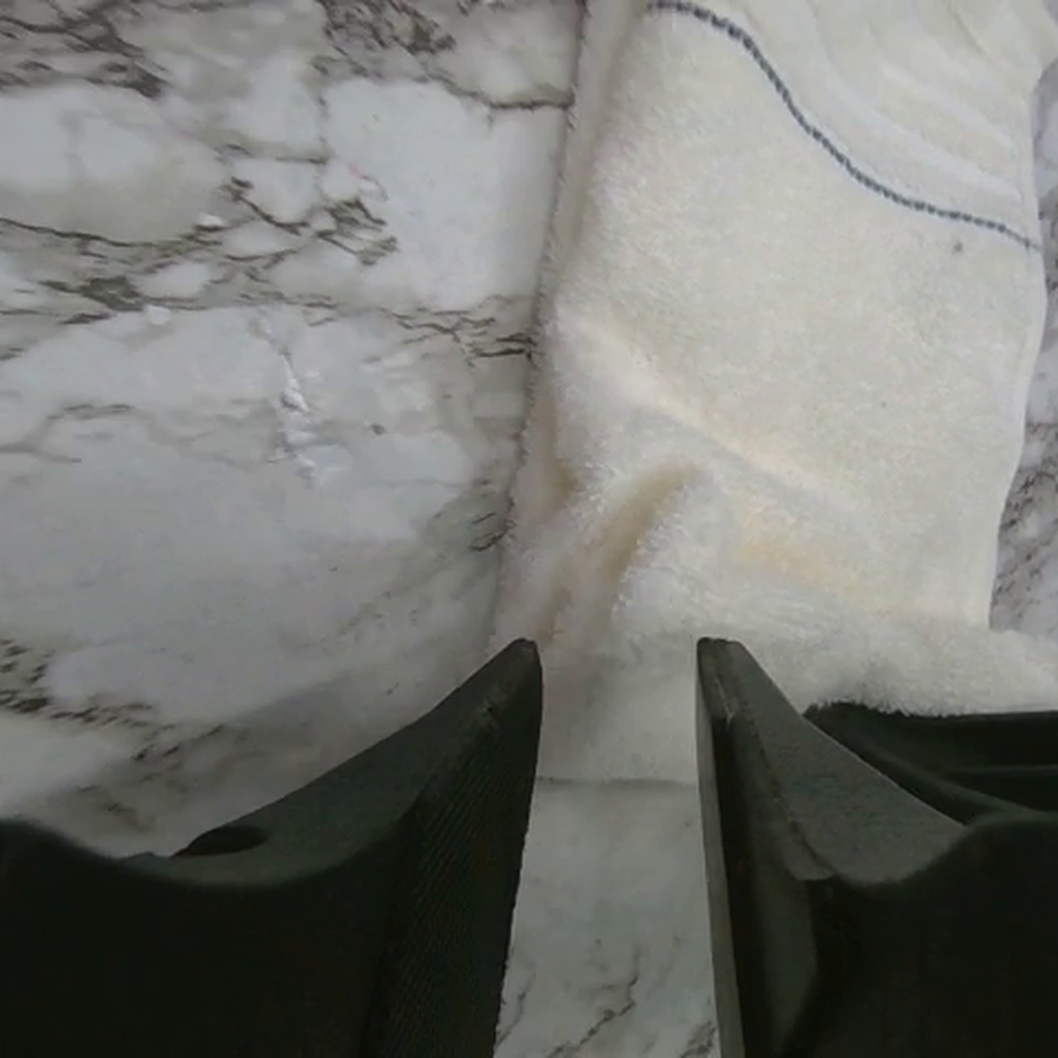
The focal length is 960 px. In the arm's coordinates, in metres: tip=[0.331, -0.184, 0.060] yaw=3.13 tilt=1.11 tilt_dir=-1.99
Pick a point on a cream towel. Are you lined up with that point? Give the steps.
Cream towel: pixel (794, 296)
Spot straight below the gripper: (486, 653)
Error right in the image ≈ 0.064 m
Error up in the image ≈ 0.078 m
Image right, in the arm's axes = (cos(yaw), sin(yaw)) = (cos(3.13), sin(3.13)) = (-1.000, 0.012)
Image up, in the arm's axes = (-sin(yaw), cos(yaw)) = (-0.012, -1.000)
Move = error right × image right + error up × image up = 0.064 × (-1.000, 0.012) + 0.078 × (-0.012, -1.000) = (-0.065, -0.077) m
New position = tip + move = (0.331, -0.184) + (-0.065, -0.077) = (0.266, -0.261) m
Distance to move = √((-0.065)² + (-0.077)²) = 0.101 m
Lined up (within 0.02 m)? 0.101 ≥ 0.02, so no
